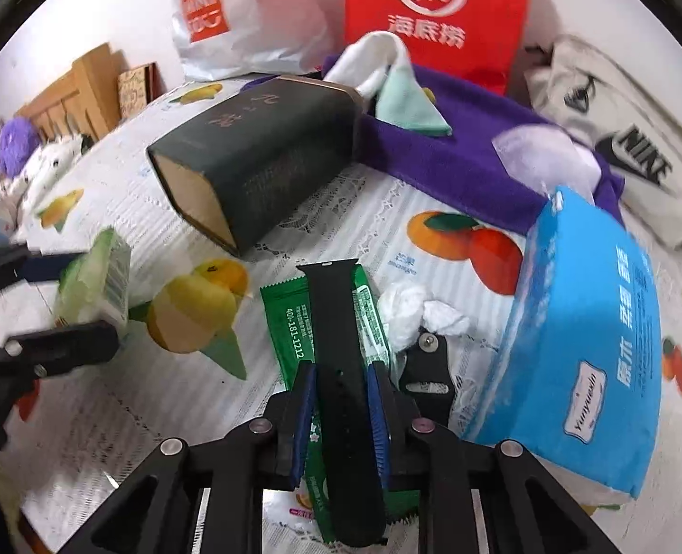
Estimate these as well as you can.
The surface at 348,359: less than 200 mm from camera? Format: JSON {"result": true}
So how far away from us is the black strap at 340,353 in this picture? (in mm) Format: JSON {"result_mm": 123}
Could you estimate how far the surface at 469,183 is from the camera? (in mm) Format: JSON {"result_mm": 175}
